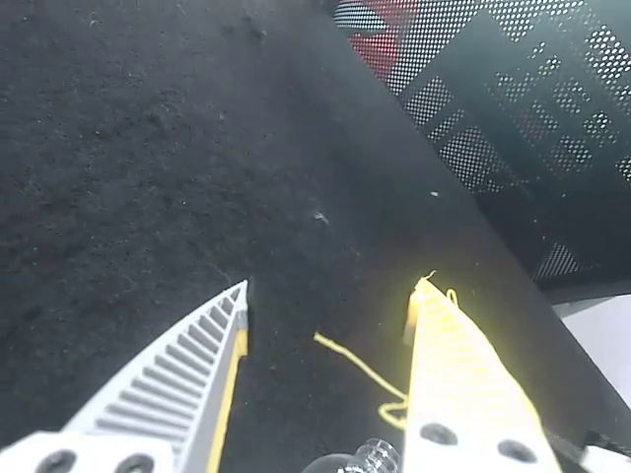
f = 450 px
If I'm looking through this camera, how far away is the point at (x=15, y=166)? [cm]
Roughly 19.5 centimeters.
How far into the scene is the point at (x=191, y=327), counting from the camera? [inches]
Roughly 4.2 inches.
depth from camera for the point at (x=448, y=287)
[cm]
Roughly 33.5 centimeters.
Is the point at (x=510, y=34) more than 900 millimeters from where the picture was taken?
Nope.
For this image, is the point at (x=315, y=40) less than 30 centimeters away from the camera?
Nope.
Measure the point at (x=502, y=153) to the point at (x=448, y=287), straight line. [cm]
Roughly 19.9 centimeters.
